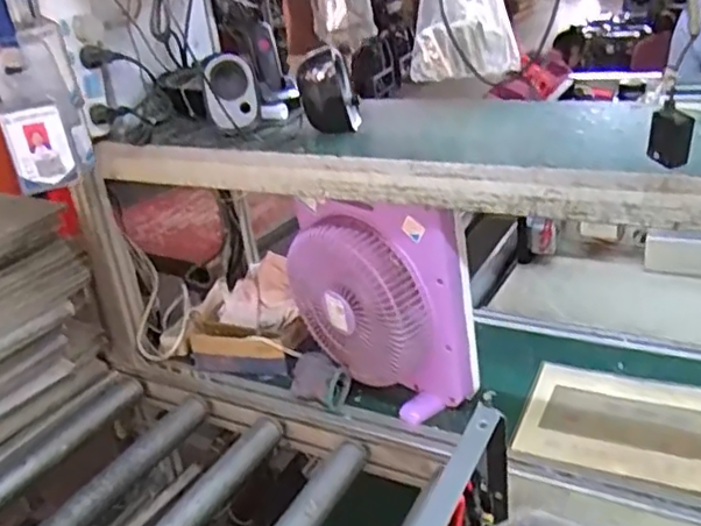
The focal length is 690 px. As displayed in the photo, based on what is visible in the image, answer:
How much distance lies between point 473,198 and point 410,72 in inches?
16.02

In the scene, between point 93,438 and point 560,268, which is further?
point 560,268

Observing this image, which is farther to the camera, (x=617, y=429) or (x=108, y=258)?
(x=108, y=258)

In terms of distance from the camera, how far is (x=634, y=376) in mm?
1043

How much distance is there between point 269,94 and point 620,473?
2.513ft

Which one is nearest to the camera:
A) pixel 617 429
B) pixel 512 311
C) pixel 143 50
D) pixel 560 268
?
pixel 617 429

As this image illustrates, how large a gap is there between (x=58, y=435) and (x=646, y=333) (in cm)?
99.6

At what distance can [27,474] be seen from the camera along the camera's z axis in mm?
1066

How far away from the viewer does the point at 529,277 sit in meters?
1.391

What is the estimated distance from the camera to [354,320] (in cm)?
99.3

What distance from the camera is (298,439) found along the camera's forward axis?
1.089m

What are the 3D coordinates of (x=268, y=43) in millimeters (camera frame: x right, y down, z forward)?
(-135, -361, 1135)

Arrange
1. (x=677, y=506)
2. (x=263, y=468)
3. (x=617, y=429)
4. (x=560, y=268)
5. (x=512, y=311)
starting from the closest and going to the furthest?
(x=677, y=506)
(x=617, y=429)
(x=512, y=311)
(x=560, y=268)
(x=263, y=468)

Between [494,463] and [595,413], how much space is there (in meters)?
0.571

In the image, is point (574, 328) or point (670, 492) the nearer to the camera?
point (670, 492)

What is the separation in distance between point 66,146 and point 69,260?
372 millimetres

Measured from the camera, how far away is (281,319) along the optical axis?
1.220 metres

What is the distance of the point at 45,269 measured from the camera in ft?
3.823

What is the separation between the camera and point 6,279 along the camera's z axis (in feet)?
3.642

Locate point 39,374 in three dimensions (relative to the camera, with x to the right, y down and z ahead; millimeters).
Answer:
(-530, 189, 1176)

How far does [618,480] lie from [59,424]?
877 millimetres

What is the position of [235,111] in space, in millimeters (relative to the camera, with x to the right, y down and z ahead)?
(-168, -222, 1009)

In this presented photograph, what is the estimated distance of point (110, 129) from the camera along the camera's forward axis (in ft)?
3.586
